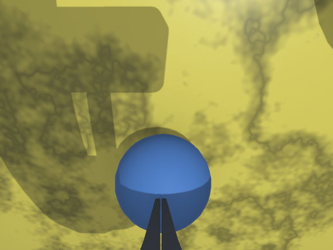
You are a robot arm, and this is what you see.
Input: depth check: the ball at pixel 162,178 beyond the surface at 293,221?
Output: no
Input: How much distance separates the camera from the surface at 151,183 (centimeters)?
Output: around 13.3 cm
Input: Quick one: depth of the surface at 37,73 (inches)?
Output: around 6.5 in
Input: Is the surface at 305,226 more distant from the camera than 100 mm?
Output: yes
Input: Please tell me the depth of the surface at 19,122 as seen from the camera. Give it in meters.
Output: around 0.184 m
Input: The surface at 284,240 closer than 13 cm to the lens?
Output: no
